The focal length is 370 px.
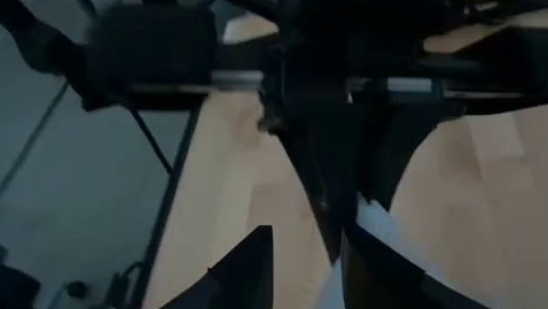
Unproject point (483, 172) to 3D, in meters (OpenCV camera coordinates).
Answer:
(0.215, 0.019, 0.385)

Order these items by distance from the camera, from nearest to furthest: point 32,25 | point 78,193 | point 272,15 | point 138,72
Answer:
point 138,72, point 272,15, point 32,25, point 78,193

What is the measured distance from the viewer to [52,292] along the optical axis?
4.752ft

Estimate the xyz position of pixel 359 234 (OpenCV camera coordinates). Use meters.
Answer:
(0.022, 0.021, 0.095)

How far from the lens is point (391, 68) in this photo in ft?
0.477

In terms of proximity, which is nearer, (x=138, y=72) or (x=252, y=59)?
(x=138, y=72)

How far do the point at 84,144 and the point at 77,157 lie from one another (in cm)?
10.3

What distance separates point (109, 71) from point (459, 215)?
35.2 cm

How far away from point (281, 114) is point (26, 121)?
295.6 cm

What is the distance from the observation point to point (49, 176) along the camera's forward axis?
202.6 centimetres

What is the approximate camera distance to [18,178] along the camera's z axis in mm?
2117

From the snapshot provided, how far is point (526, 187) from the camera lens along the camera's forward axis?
1.182ft

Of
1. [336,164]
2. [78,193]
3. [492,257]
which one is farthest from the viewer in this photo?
[78,193]

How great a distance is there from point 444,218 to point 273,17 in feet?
1.186

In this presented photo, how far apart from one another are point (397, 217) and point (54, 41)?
0.604 meters

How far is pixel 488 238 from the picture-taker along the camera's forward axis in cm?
34.2

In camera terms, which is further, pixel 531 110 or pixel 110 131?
pixel 110 131

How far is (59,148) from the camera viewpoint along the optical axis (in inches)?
85.39

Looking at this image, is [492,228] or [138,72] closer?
[138,72]

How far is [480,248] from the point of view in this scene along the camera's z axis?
0.339 meters

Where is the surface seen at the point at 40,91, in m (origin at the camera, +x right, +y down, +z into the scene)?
(-1.756, -0.474, 2.770)

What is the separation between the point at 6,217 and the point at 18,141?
0.686 meters

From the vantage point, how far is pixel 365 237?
0.094 meters
